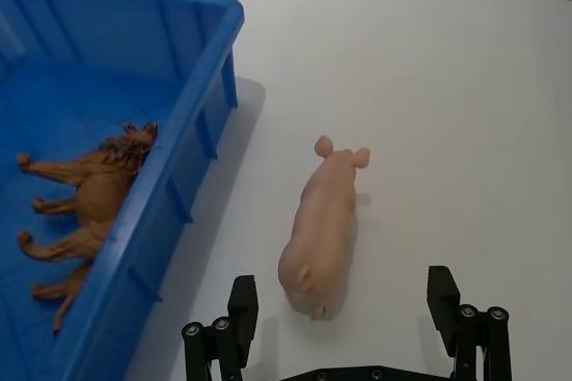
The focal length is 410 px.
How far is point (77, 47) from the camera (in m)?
0.284
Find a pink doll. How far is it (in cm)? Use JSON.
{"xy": [321, 226], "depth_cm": 19.0}
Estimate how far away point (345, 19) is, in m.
0.368
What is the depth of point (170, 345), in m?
0.199
